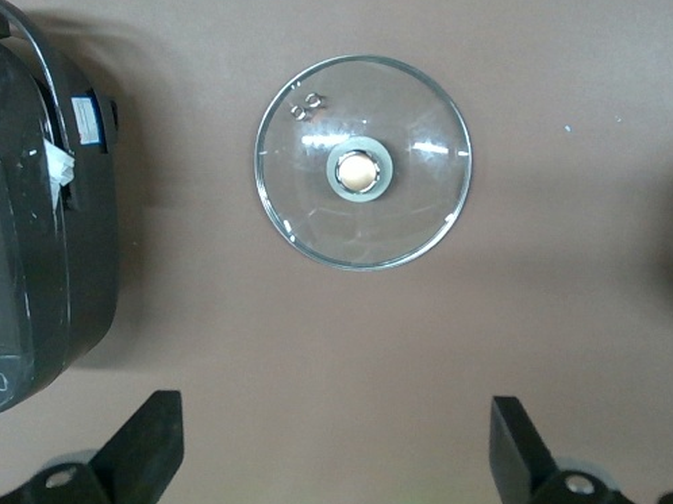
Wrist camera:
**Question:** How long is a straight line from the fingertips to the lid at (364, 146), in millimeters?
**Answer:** 406 millimeters

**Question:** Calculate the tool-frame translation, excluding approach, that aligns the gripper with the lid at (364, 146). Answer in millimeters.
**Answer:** right: 3 millimeters; up: 111 millimeters

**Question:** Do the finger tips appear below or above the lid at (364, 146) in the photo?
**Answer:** below

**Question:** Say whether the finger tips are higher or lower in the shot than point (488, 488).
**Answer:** higher

